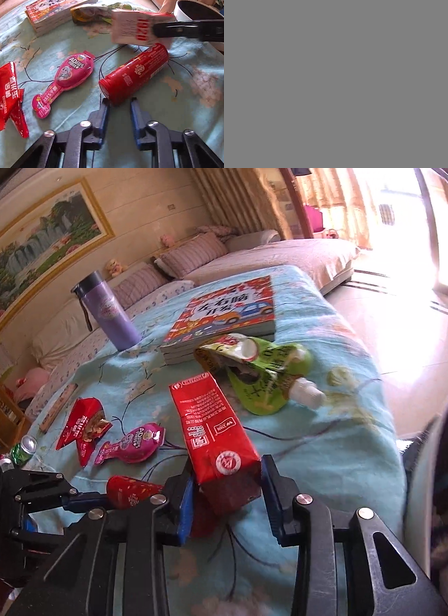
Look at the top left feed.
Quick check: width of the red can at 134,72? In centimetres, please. 2.9 centimeters
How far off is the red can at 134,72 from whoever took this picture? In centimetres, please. 12.1 centimeters
